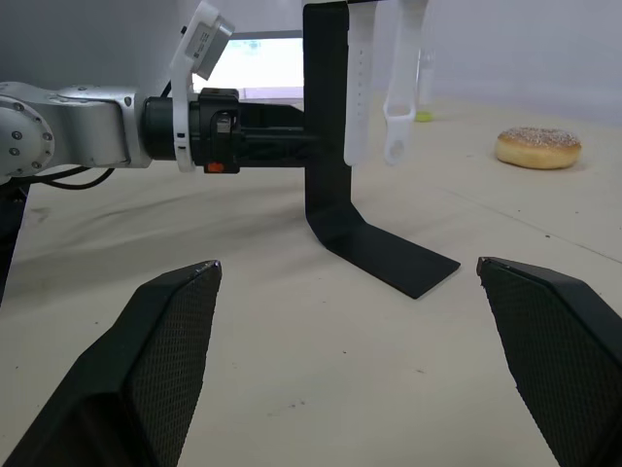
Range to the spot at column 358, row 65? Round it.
It's about 10 inches away.
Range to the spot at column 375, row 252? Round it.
It's about 11 inches away.
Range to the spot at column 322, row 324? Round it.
It's about 9 inches away.
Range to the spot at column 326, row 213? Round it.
It's about 13 inches away.
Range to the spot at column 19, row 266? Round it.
It's about 12 inches away.
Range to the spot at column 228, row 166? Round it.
It's about 11 inches away.
